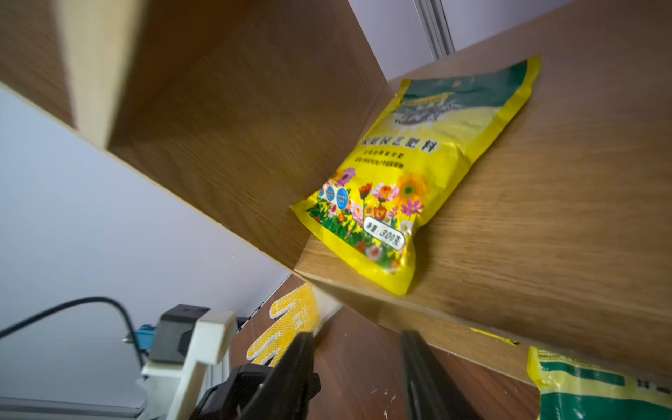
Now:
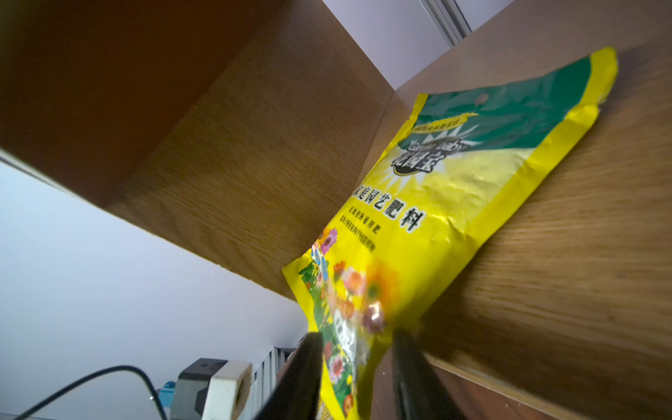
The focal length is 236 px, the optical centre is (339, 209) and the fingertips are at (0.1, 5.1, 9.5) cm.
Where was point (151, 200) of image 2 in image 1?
[157, 148]
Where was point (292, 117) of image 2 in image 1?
[297, 88]
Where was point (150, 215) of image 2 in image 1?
[155, 164]
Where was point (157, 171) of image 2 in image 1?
[165, 119]
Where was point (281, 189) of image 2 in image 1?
[281, 158]
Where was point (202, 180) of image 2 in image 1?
[210, 136]
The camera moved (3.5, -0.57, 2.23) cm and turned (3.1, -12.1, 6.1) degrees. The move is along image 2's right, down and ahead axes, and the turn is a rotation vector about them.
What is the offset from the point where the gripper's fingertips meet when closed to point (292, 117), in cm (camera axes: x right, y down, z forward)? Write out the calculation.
Match in image 1: (297, 88)
Lens distortion: small
With the camera's turn undone = (297, 88) rotated by (-3.1, 12.1, -6.1) degrees = (336, 108)
Shift in x = 336 - 292 = 44 px
Pixels from centre = 336 - 339 = -3 px
Depth = (focal length * move right - pixels from centre * move ahead) / shift = (236 * 3.5 - (-3) * 2.23) / 44 = (826 - (-6.69)) / 44 = 832.69 / 44 = 18.9 cm
Right of the camera ~ -3.8 cm
Down from the camera ~ -6.9 cm
From the fingertips = (right, down, depth) - fingertips = (-3.8, -6.9, 18.9) - (0.1, 5.1, 9.5) = (-3.9, -12.0, 9.4) cm
Would closing now pinch that exact spot? no
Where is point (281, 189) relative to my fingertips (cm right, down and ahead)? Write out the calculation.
Match in image 1: (281, 158)
Lens distortion: small
With the camera's turn undone = (281, 158) rotated by (-3.1, 12.1, -6.1) degrees = (328, 176)
Shift in x = 328 - 281 = 47 px
Pixels from centre = 328 - 339 = -11 px
Depth = (focal length * move right - pixels from centre * move ahead) / shift = (236 * 3.5 - (-11) * 2.23) / 47 = (826 - (-24.53)) / 47 = 850.53 / 47 = 18.1 cm
Right of the camera = (x - centre x) * depth / focal length = (281 - 339) * 18.1 / 236 = -4.4 cm
Down from the camera = (y - centre y) * depth / focal length = (189 - 209) * 18.1 / 236 = -1.5 cm
From the fingertips = (right, down, depth) - fingertips = (-4.4, -1.5, 18.1) - (0.1, 5.1, 9.5) = (-4.5, -6.6, 8.6) cm
Would closing now pinch that exact spot? no
